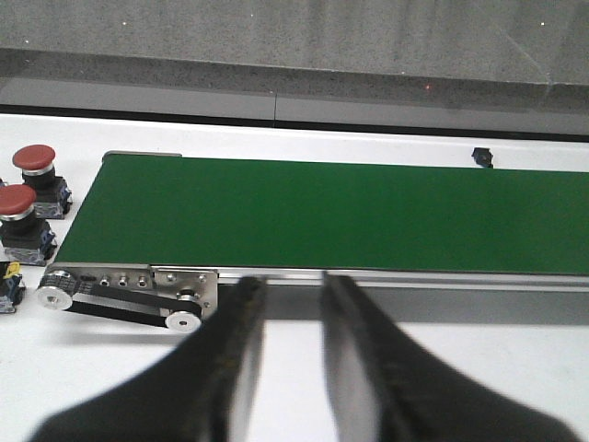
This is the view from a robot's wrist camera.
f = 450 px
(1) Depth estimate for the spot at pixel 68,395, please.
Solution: I'd say 34.3 cm.
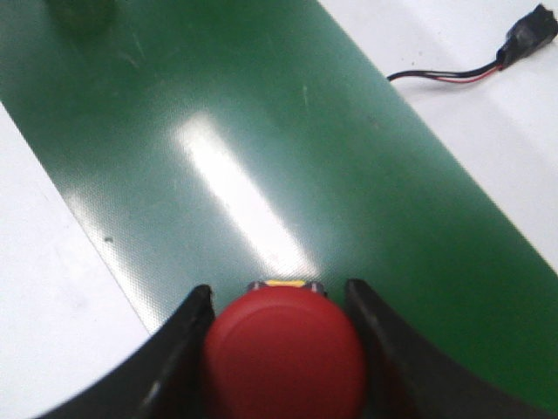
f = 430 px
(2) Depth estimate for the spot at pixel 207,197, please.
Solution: I'd say 19.0 cm.
